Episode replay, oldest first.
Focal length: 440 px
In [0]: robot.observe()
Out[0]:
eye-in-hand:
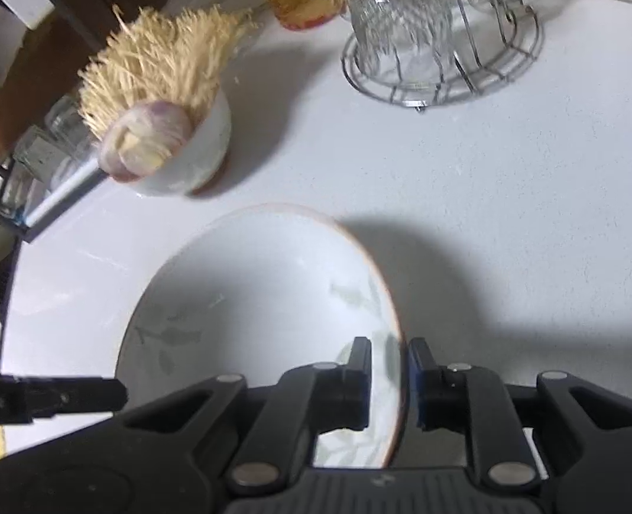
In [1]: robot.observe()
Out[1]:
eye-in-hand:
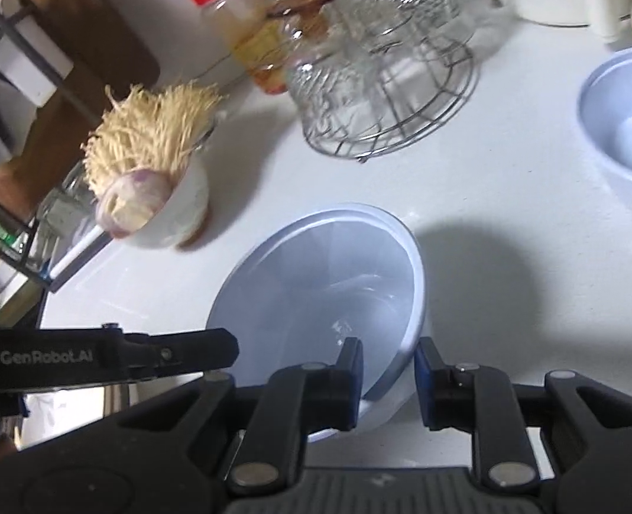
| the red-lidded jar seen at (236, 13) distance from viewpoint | 42.7cm |
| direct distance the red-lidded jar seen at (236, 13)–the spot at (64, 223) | 40.5cm |
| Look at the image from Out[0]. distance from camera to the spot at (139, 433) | 6.6cm |
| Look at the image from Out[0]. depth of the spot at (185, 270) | 22.4cm |
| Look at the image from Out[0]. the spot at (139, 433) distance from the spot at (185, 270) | 16.4cm |
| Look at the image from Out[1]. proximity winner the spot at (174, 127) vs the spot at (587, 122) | the spot at (587, 122) |
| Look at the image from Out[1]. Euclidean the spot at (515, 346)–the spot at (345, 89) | 20.6cm |
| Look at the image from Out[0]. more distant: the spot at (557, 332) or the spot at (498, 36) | the spot at (498, 36) |
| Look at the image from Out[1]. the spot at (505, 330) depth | 21.1cm |
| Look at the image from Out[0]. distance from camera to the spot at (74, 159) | 50.0cm |
